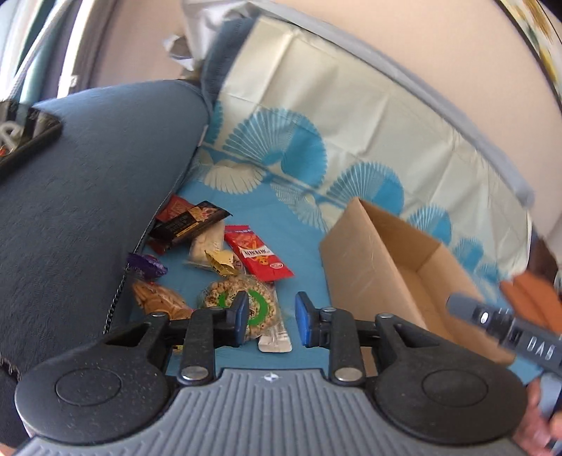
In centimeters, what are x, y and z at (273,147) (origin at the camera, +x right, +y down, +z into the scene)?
(0.1, -20.9, 60.1)

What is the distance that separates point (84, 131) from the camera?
0.519 feet

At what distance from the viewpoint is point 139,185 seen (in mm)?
218

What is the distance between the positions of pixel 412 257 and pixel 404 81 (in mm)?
508

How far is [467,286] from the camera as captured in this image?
1.411ft

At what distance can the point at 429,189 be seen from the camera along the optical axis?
2.426 ft

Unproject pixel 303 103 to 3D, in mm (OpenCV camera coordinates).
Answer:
(74, -323, 584)

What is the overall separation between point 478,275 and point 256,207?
3.674 feet

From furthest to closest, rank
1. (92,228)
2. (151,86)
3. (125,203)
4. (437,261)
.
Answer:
(437,261) → (151,86) → (125,203) → (92,228)

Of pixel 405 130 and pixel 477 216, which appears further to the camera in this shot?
pixel 477 216

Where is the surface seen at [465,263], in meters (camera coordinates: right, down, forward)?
(0.840, 0.124, 0.908)

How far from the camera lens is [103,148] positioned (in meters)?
0.171

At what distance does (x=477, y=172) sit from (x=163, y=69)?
116.1 cm

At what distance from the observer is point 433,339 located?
72 millimetres

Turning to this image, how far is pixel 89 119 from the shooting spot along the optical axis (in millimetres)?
171

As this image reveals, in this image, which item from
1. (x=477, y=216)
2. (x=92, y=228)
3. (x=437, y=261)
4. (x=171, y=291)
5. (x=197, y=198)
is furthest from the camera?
(x=477, y=216)

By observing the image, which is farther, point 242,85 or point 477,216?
point 477,216

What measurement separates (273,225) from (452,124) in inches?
28.76

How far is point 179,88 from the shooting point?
46.2cm

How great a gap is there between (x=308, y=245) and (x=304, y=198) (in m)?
0.192

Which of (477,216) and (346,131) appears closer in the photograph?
(346,131)

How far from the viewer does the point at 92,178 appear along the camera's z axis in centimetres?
14.9

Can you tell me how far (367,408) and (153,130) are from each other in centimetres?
31.5
